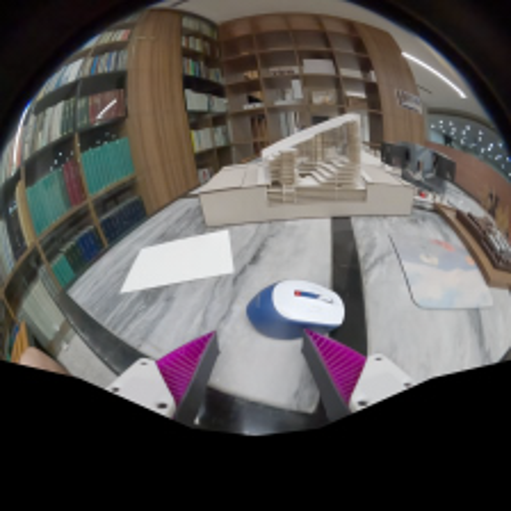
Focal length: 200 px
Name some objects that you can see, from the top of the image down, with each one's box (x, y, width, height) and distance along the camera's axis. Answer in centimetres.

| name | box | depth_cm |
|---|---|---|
| wooden bookshelf | [180, 14, 71, 162] | 222.9 |
| architectural building model | [196, 114, 219, 112] | 43.0 |
| computer monitor | [381, 141, 27, 28] | 55.5 |
| white paper sheet | [121, 230, 114, 64] | 35.0 |
| blue and white mouse | [246, 281, 98, 59] | 18.3 |

